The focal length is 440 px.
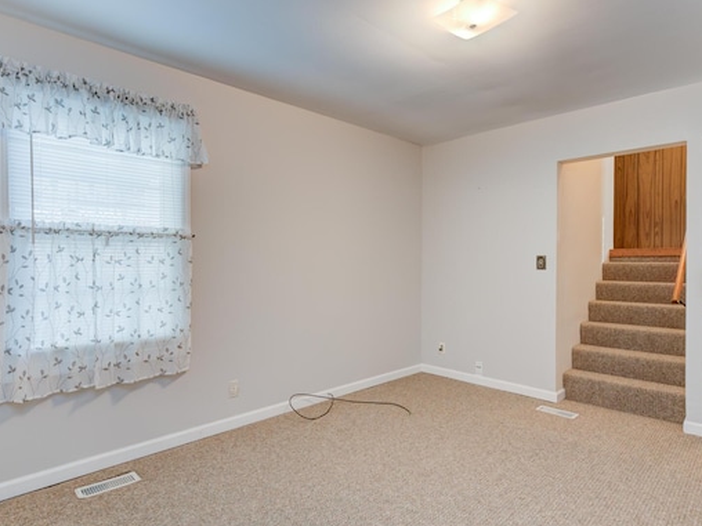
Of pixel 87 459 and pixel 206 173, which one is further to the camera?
pixel 206 173

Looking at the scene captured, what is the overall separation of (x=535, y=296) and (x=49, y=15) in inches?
153

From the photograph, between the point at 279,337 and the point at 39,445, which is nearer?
the point at 39,445

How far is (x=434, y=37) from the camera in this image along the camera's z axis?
94.5 inches

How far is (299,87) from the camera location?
123 inches

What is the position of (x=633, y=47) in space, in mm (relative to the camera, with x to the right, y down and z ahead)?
(1610, -1227, 2526)

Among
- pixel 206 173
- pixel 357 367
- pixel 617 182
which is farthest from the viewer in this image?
pixel 617 182

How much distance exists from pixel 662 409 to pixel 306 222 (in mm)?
3086

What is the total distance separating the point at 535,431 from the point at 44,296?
125 inches

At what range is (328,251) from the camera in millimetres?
3792

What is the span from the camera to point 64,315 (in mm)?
2320

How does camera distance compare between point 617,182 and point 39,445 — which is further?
point 617,182

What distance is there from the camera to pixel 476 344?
4.28 metres

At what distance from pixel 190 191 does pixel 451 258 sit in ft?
8.80

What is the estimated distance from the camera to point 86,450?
244cm

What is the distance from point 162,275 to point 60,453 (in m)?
1.11

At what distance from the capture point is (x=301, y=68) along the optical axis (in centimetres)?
279

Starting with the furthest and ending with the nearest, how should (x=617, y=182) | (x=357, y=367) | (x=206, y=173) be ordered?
(x=617, y=182) > (x=357, y=367) > (x=206, y=173)

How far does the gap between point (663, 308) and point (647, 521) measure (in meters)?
2.58

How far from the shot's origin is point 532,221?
12.7ft

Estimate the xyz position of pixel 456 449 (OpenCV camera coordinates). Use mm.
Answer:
(677, 1199, 2790)

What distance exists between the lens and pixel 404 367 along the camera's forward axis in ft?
14.9

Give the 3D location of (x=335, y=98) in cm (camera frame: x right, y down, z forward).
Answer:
(-12, -125, 333)
